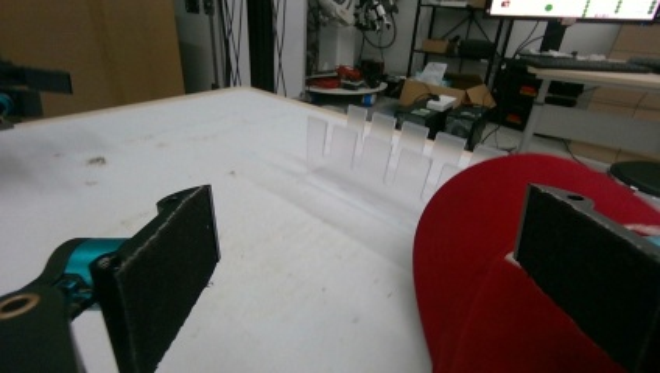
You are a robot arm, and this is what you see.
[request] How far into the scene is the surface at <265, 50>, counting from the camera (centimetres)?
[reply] The surface at <265, 50> sits about 146.6cm away.
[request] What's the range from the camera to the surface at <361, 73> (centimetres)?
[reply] Roughly 337.3cm.
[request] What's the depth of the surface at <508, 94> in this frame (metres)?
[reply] Roughly 2.607m from the viewpoint.
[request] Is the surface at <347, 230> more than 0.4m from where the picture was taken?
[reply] No
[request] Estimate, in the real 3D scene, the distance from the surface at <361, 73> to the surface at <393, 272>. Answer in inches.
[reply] Looks like 132.0in.
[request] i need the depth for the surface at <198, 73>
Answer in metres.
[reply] Approximately 2.355m.
